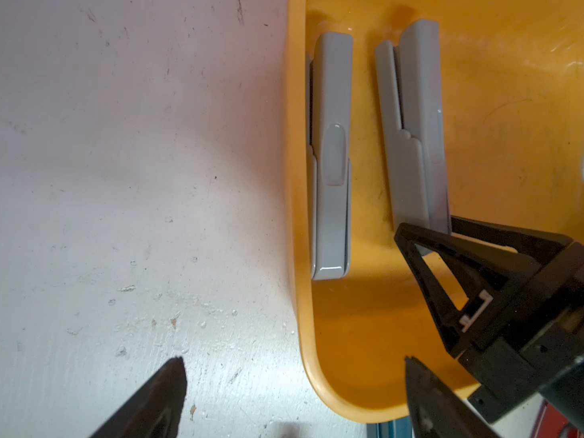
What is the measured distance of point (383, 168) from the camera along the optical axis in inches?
8.37

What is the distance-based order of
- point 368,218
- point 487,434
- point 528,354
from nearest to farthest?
1. point 487,434
2. point 528,354
3. point 368,218

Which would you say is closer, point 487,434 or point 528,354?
point 487,434

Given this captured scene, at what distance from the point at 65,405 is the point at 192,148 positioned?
168mm

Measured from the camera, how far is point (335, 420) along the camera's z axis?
0.720ft

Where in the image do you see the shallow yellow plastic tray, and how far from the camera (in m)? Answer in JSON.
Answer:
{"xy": [529, 112], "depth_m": 0.252}

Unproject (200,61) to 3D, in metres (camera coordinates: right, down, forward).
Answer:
(-0.058, -0.093, 0.170)

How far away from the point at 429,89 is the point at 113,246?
0.220m

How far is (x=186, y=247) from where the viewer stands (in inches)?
6.91

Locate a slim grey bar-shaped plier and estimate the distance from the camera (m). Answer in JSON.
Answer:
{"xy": [417, 124], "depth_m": 0.179}

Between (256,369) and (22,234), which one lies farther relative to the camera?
(256,369)

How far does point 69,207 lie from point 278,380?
176 mm

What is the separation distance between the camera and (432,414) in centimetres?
7.6

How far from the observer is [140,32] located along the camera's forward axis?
16.0 centimetres

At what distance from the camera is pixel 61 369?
0.160m

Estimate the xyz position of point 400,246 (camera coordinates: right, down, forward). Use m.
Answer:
(0.078, 0.019, 0.194)

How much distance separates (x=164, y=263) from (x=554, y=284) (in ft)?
0.684

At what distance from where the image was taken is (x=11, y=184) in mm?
147

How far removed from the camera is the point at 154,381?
0.079 m
